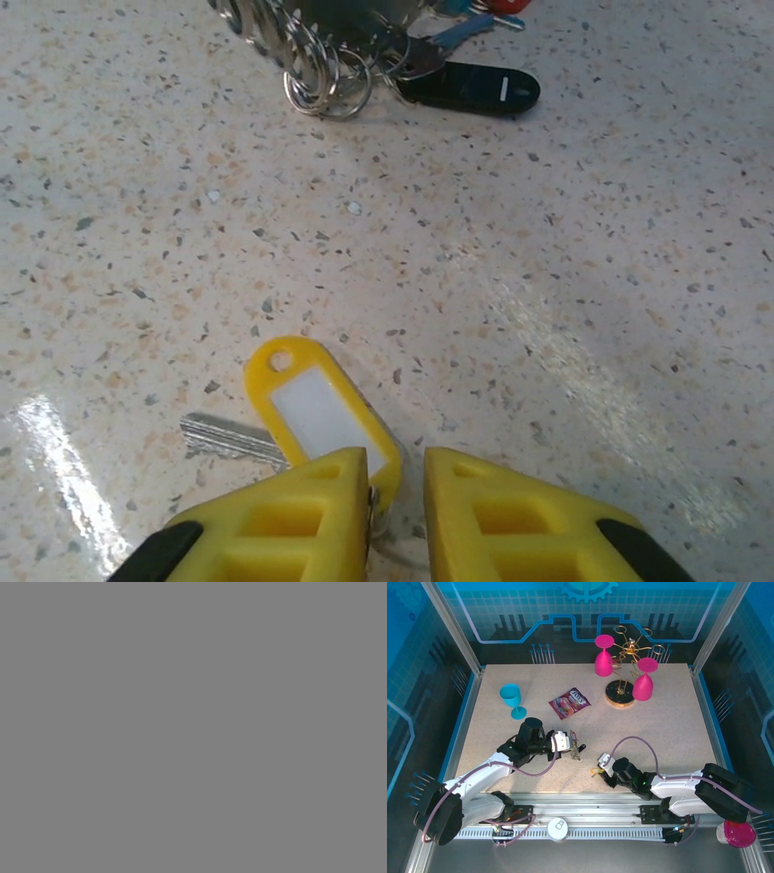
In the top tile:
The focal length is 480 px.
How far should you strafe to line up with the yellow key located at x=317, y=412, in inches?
0.7 inches left.
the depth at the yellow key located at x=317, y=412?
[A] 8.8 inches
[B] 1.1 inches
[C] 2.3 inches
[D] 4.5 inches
D
